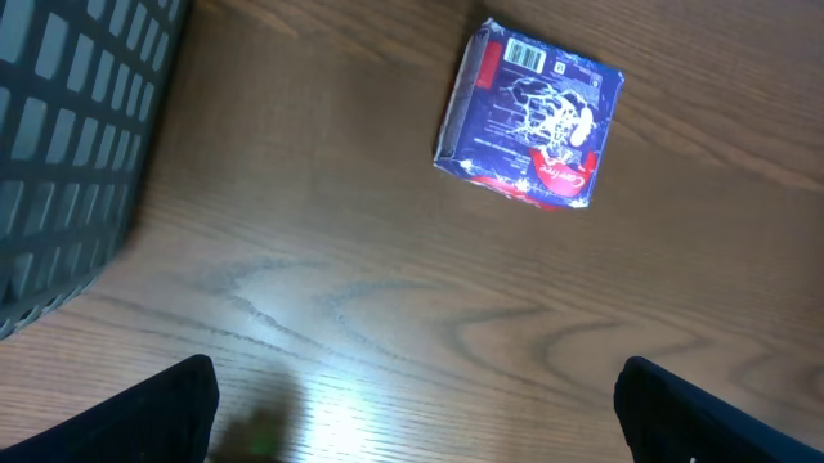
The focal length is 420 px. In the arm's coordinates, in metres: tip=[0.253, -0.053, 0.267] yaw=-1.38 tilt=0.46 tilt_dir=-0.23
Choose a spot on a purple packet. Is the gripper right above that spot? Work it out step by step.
Purple packet: pixel (531, 115)
Where the gripper would land: (350, 257)
Offset right in the picture ≈ 0.136 m
Offset up in the picture ≈ 0.118 m
Picture right, in the arm's axes = (cos(yaw), sin(yaw)) = (cos(-1.38), sin(-1.38)) = (0.190, -0.982)
Picture up, in the arm's axes = (-sin(yaw), cos(yaw)) = (0.982, 0.190)
Move = offset right × picture right + offset up × picture up = 0.136 × (0.190, -0.982) + 0.118 × (0.982, 0.190) = (0.142, -0.111) m
Target = tip + move = (0.253, -0.053) + (0.142, -0.111) = (0.395, -0.164) m
Length of the move = √(0.142² + (-0.111)²) = 0.180 m
Lined up (within 0.02 m)? 0.180 ≥ 0.02, so no
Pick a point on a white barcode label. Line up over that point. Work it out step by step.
White barcode label: pixel (523, 54)
Where the gripper would land: (350, 257)
Offset right in the picture ≈ 0.130 m
Offset up in the picture ≈ 0.165 m
Picture right, in the arm's axes = (cos(yaw), sin(yaw)) = (cos(-1.38), sin(-1.38)) = (0.190, -0.982)
Picture up, in the arm's axes = (-sin(yaw), cos(yaw)) = (0.982, 0.190)
Move = offset right × picture right + offset up × picture up = 0.130 × (0.190, -0.982) + 0.165 × (0.982, 0.190) = (0.187, -0.096) m
Target = tip + move = (0.253, -0.053) + (0.187, -0.096) = (0.440, -0.149) m
Length of the move = √(0.187² + (-0.096)²) = 0.210 m
Lined up to begin with (within 0.02 m)? 0.210 ≥ 0.02, so no
